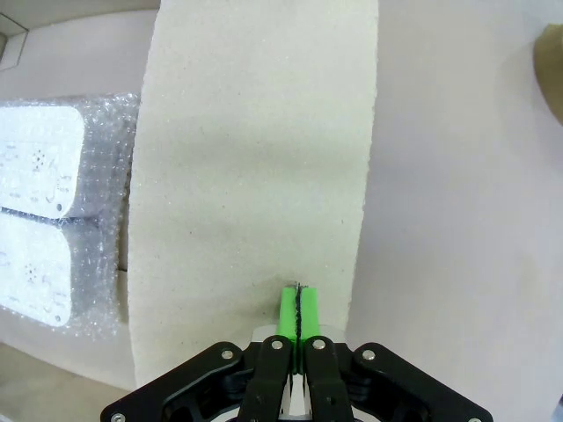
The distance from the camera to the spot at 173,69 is 5.3 inches.
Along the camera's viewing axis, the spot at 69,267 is 6.4 inches out.
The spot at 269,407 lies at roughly 2.9 inches from the camera.
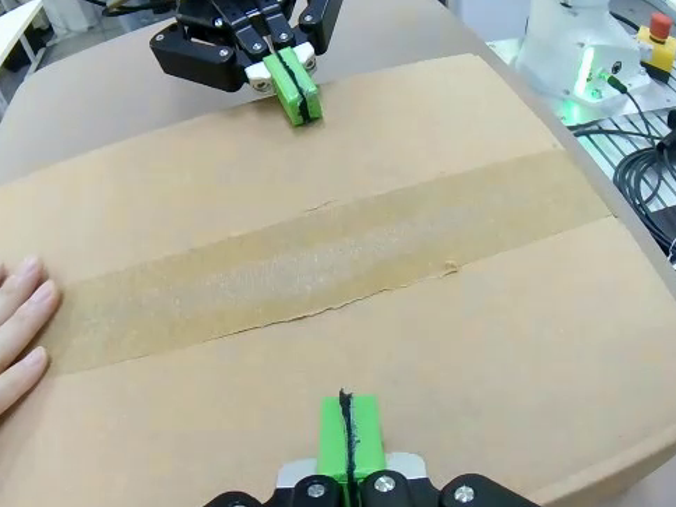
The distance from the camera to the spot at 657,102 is 24.6 inches.
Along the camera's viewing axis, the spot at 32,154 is 19.2 inches out.
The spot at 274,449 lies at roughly 6.2 inches from the camera.
